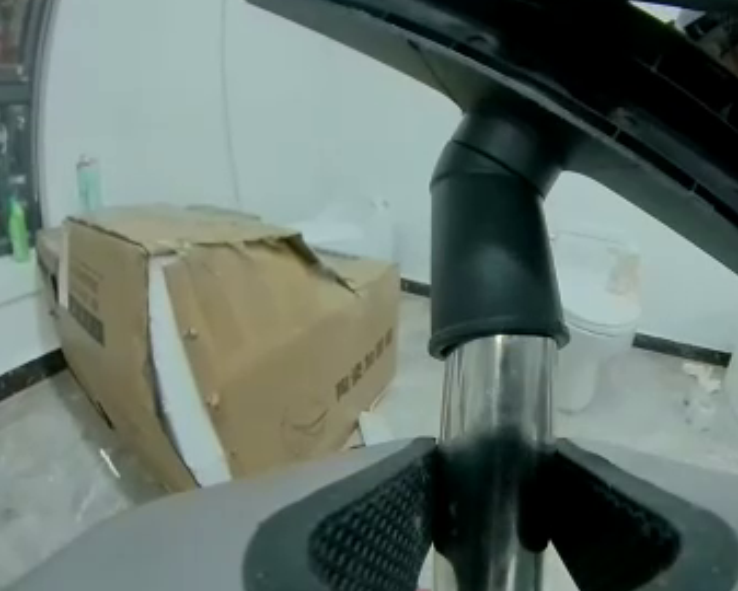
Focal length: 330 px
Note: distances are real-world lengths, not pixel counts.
The estimated distance from the spot at (246, 90) to the spot at (333, 169) is 2 feet.
The z-distance from the camera to the spot at (246, 90) is 5 feet.
The spot at (220, 123) lies at roughly 5 feet from the camera.
The distance from the camera to the spot at (583, 397) is 3 feet.
The estimated distance from the spot at (717, 458) to the spot at (220, 123) is 9 feet.
Measured from the camera, the spot at (255, 123) is 6 feet away.
The estimated depth of the spot at (333, 169) from the camera is 7 feet.
